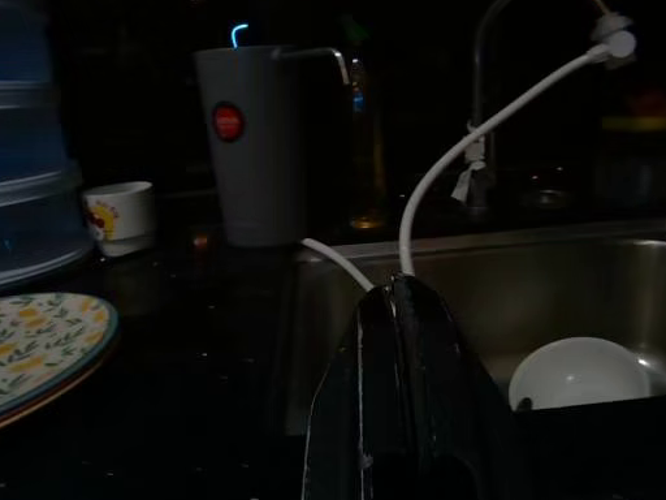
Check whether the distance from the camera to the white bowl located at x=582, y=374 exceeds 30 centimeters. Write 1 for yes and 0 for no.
1
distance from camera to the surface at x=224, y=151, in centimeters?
Roughly 61.7 centimeters.
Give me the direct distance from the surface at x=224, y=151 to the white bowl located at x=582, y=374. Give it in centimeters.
Roughly 49.5 centimeters.
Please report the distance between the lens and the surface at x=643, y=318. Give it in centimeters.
Roughly 66.1 centimeters.
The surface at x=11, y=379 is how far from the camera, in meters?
Roughly 0.359 meters.
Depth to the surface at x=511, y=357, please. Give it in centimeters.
Roughly 70.9 centimeters.
